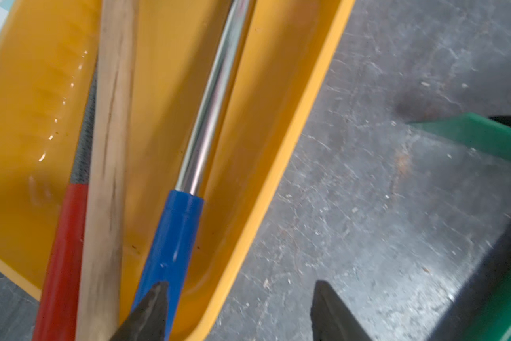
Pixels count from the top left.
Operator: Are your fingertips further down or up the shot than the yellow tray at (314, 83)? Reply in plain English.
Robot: The fingertips are further down in the shot.
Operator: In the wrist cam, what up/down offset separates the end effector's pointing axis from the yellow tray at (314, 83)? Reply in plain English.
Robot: I'd say 0.048 m up.
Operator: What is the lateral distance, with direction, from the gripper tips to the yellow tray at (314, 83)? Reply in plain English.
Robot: It comes to 0.049 m right.
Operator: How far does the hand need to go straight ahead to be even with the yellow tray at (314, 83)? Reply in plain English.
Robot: It's 0.105 m.
